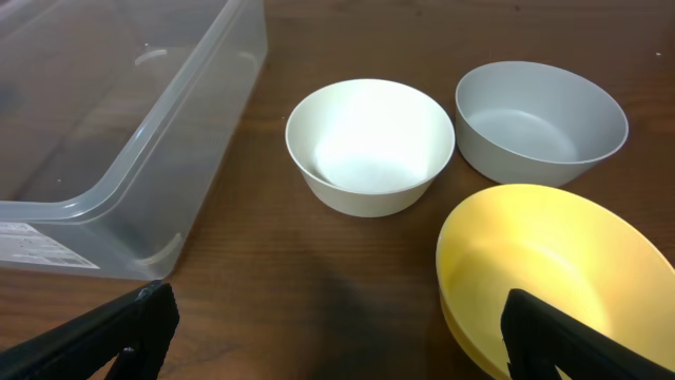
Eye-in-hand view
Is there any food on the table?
No, none is visible.
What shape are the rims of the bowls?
Oval.
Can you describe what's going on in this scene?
Three empty bowls, one white, one grey and one yellow, sit on a dark brown wooden surface. A clear plastic bin stands on the left, partly out of view. Two black gripper fingers reach in from the bottom of the picture, with the right one in front of the yellow bowl.
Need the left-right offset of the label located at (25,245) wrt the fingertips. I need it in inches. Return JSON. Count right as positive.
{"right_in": -6.7}
